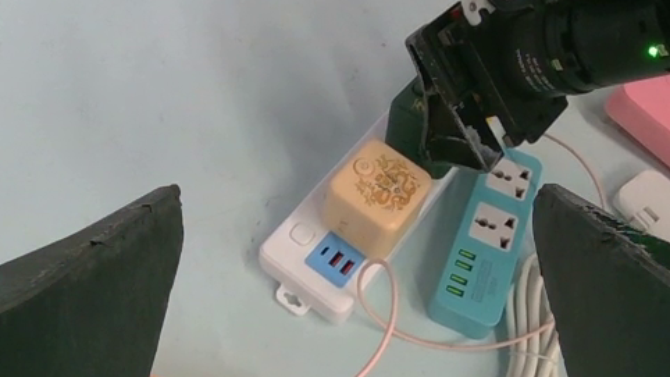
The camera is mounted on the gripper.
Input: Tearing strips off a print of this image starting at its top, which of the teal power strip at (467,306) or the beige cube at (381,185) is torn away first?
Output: the beige cube
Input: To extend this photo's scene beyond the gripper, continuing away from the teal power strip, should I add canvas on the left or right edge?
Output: left
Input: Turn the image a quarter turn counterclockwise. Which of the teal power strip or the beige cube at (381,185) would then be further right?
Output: the teal power strip
